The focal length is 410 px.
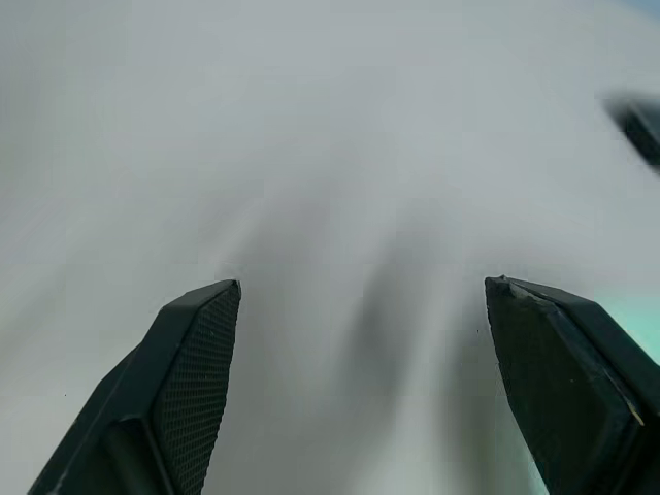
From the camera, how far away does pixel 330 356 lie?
0.532 feet

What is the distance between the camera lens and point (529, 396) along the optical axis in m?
0.078

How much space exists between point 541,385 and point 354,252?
0.419ft

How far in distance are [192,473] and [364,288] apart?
126 millimetres

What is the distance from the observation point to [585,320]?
69 mm

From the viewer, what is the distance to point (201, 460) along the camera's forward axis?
0.074m

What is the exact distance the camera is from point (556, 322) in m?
0.070

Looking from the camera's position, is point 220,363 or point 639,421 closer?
point 639,421

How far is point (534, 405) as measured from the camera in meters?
0.076

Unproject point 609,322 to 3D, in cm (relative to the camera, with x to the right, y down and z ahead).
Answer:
(4.8, 1.3, 6.8)

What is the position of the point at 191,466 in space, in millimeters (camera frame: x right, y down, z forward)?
(-23, 38, 69)

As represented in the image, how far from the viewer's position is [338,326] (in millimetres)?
172

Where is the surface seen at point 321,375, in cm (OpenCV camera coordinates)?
(-0.1, 4.9, 15.6)

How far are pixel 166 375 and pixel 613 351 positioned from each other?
0.069 meters

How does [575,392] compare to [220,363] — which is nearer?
[575,392]

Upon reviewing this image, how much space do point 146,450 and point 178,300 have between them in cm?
3.0

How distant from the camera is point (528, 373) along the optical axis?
0.257 ft

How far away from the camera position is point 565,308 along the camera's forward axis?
0.236ft

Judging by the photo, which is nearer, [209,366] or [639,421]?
[639,421]

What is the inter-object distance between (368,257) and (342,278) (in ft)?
0.064
